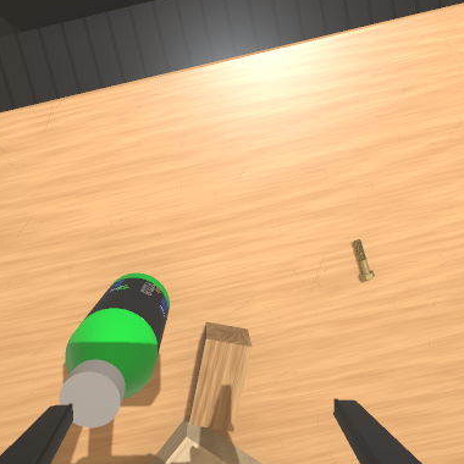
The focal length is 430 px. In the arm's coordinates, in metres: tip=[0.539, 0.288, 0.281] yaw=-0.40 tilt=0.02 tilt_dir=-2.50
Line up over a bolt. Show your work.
Bolt: at (363, 261)
Where the gripper would land: (205, 258)
Offset right in the image ≈ 0.127 m
Offset up in the image ≈ -0.002 m
Image right, in the arm's axes = (cos(yaw), sin(yaw)) = (cos(-0.40), sin(-0.40)) = (0.921, -0.389)
Image up, in the arm's axes = (-sin(yaw), cos(yaw)) = (0.389, 0.921)
Move = offset right · image right + offset up · image up = 0.127 · (0.921, -0.389) + (-0.002) · (0.389, 0.921) = (0.116, -0.051) m
Goal = tip + move = (0.539, 0.288) + (0.116, -0.051) = (0.655, 0.237) m
Length of the move = √(0.116² + (-0.051)²) = 0.127 m
Lined up to begin with (within 0.02 m)? 0.127 ≥ 0.02, so no
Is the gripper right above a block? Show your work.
Block: at (220, 376)
Where the gripper would land: (205, 258)
Offset right in the image ≈ 0.011 m
Offset up in the image ≈ -0.084 m
Image right, in the arm's axes = (cos(yaw), sin(yaw)) = (cos(-0.40), sin(-0.40)) = (0.921, -0.389)
Image up, in the arm's axes = (-sin(yaw), cos(yaw)) = (0.389, 0.921)
Move = offset right · image right + offset up · image up = 0.011 · (0.921, -0.389) + (-0.084) · (0.389, 0.921) = (-0.023, -0.082) m
Goal = tip + move = (0.539, 0.288) + (-0.023, -0.082) = (0.516, 0.206) m
Length of the move = √((-0.023)² + (-0.082)²) = 0.085 m
Lined up (within 0.02 m)? 0.085 ≥ 0.02, so no
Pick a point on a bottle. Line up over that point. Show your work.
Bottle: at (115, 348)
Where the gripper would land: (205, 258)
Offset right in the image ≈ -0.049 m
Offset up in the image ≈ -0.023 m
Image right, in the arm's axes = (cos(yaw), sin(yaw)) = (cos(-0.40), sin(-0.40)) = (0.921, -0.389)
Image up, in the arm's axes = (-sin(yaw), cos(yaw)) = (0.389, 0.921)
Move = offset right · image right + offset up · image up = -0.049 · (0.921, -0.389) + (-0.023) · (0.389, 0.921) = (-0.054, -0.002) m
Goal = tip + move = (0.539, 0.288) + (-0.054, -0.002) = (0.485, 0.286) m
Length of the move = √((-0.054)² + (-0.002)²) = 0.054 m
Lined up to begin with (within 0.02 m)? 0.054 ≥ 0.02, so no
